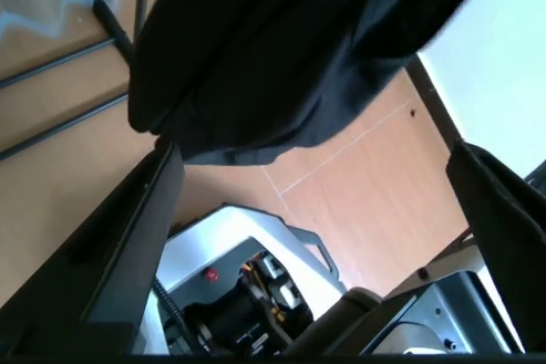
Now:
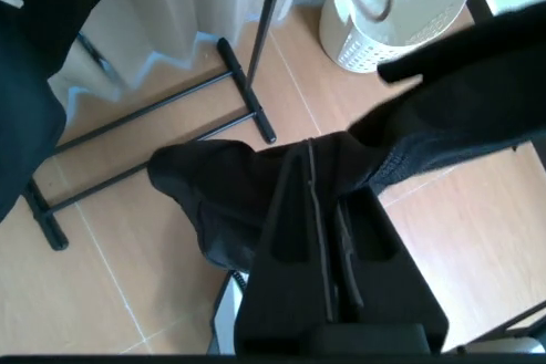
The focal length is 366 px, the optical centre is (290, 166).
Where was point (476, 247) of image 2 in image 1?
[391, 211]
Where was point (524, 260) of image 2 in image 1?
[432, 218]
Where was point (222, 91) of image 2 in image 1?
[102, 61]
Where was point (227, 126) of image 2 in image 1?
[114, 102]
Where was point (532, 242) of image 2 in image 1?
[437, 201]
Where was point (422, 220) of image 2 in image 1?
[339, 190]
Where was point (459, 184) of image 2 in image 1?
[368, 151]
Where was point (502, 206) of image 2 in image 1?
[408, 169]
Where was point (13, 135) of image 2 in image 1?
out of view
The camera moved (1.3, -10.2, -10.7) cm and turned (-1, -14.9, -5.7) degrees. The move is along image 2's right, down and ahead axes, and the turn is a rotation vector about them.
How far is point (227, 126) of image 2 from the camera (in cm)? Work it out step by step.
Match in image 1: (114, 102)
Lens distortion: small
Corrected for the turn = (114, 102) rotated by (1, 14.9, 5.7) degrees = (227, 89)
Shift in y = 89 - 126 = -37 px
Pixels from centre = 89 - 166 = -77 px
Depth = (focal length · move down - pixels from centre · move ahead) / shift = (366 · (-10.2) - (-77) · (-10.7)) / (-37) = (-3733.2 - 823.9) / (-37) = -4557.1 / (-37) = 123.2 cm
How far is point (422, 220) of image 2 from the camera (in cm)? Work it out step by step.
Match in image 1: (339, 190)
Lens distortion: small
Corrected for the turn = (339, 190) rotated by (1, 14.9, 5.7) degrees = (439, 195)
Shift in y = 195 - 220 = -25 px
Pixels from centre = 195 - 166 = 29 px
Depth = (focal length · move down - pixels from centre · move ahead) / shift = (366 · (-10.2) - 29 · (-10.7)) / (-25) = (-3733.2 - (-310.3)) / (-25) = -3422.9 / (-25) = 136.9 cm
